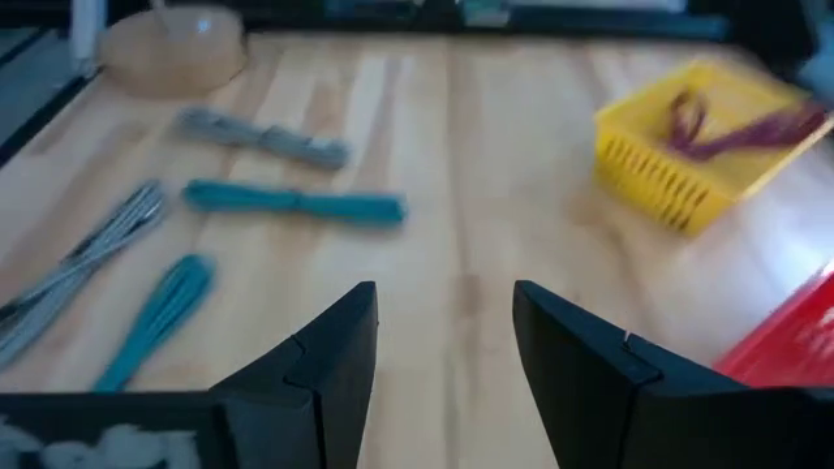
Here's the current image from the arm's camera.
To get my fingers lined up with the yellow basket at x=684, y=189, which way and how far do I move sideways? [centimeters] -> right by 17.1 centimeters
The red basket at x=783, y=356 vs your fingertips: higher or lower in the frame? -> lower
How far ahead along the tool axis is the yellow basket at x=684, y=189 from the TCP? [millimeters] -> 180 millimeters
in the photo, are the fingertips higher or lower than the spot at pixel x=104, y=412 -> higher
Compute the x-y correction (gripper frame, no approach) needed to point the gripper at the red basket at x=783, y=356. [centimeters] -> right by 20.4 centimeters, down by 9.8 centimeters
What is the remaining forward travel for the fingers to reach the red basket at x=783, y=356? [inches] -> 4.3 inches
